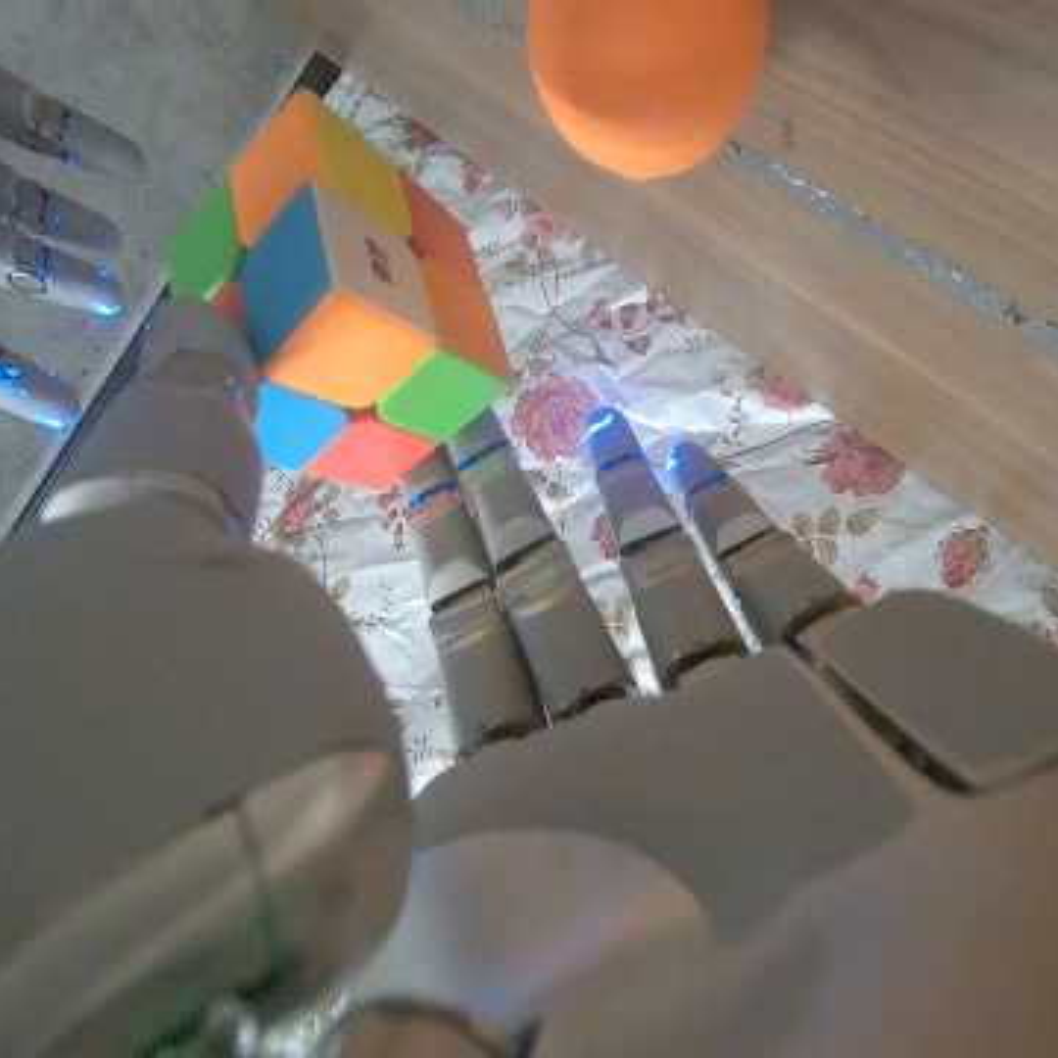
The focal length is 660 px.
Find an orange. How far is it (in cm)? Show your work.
Location: (648, 63)
Endpoints: (539, 89), (753, 89)
Apparent size = 753 - 539 = 214 px
True size: about 6.8 cm
Depth = focal length * true size / apparent size = 660 * 6.8 / 214 = 21.0 cm
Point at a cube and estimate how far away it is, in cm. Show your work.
Location: (310, 148)
Endpoints: (229, 169), (388, 163)
Apparent size = sqrt((388 - 229)^2 + (169 - 163)^2) = 159 px
True size: about 3.1 cm
Depth = focal length * true size / apparent size = 660 * 3.1 / 159 = 12.9 cm
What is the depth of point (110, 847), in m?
0.04
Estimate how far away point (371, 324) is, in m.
0.12
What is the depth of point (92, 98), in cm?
71.4
